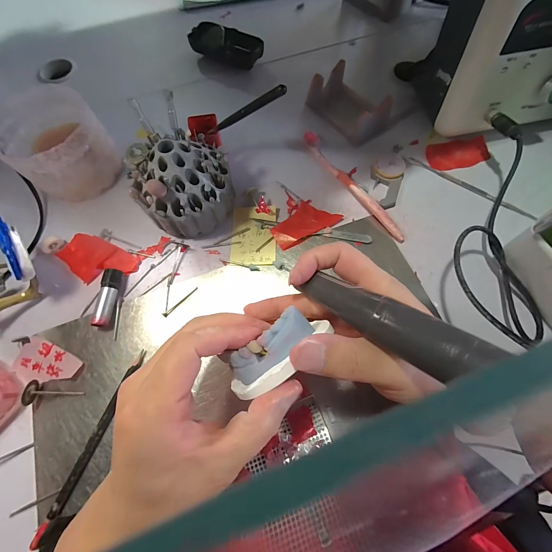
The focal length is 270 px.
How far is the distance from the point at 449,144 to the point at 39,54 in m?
0.626

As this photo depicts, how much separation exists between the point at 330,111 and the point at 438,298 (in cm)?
28.1

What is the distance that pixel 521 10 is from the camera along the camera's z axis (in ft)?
0.775

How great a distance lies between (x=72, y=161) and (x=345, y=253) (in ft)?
0.972

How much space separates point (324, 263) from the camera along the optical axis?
18.2 cm

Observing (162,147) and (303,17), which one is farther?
(303,17)

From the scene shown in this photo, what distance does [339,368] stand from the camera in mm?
144

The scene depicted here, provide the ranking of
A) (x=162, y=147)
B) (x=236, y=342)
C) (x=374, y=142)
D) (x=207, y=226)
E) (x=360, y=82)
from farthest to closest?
(x=360, y=82) → (x=374, y=142) → (x=207, y=226) → (x=162, y=147) → (x=236, y=342)

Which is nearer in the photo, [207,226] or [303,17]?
[207,226]

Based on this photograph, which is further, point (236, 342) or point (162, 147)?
point (162, 147)

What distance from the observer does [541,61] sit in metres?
0.281

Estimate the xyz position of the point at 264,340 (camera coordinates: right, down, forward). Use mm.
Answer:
(-7, 38, 161)

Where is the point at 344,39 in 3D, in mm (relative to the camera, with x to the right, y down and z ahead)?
(113, -390, 429)

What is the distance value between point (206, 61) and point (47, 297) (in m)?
0.392

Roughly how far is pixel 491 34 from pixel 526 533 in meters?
0.613

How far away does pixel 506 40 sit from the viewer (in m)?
0.254

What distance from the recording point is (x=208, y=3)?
17.89 inches

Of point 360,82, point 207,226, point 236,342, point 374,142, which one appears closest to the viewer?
point 236,342

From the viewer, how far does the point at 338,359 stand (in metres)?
0.145

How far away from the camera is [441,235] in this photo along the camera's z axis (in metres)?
0.310

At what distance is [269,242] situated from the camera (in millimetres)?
308

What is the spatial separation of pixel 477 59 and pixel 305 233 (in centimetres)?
25.5

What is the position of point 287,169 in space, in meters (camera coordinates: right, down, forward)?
(0.015, -0.138, 0.343)
